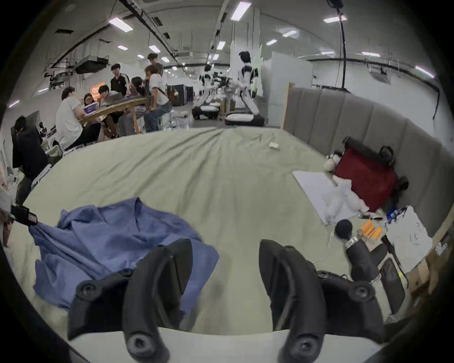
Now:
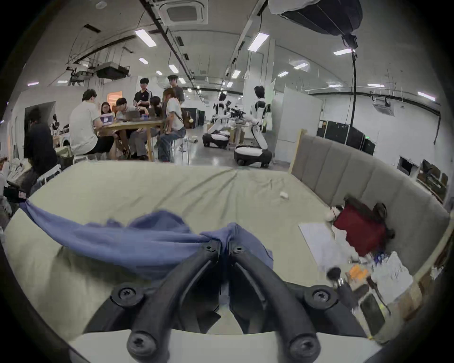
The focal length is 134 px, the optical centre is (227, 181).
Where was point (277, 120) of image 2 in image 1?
[268, 86]
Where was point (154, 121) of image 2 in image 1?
[137, 99]
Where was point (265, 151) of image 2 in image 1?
[257, 116]
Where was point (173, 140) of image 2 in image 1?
[160, 116]
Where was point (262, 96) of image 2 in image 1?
[248, 61]
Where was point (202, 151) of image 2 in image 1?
[193, 124]
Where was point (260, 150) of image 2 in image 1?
[252, 115]
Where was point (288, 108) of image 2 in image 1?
[278, 72]
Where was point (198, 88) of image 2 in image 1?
[184, 65]
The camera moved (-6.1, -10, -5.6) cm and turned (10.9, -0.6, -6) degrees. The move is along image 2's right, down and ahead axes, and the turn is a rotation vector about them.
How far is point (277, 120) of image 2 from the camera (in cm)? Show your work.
In image 1: (268, 86)
Lens distortion: too large to triangulate
Estimated depth ≈ 275.1 cm
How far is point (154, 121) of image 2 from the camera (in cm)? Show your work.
In image 1: (137, 99)
Lens distortion: too large to triangulate
Estimated depth ≈ 145.4 cm
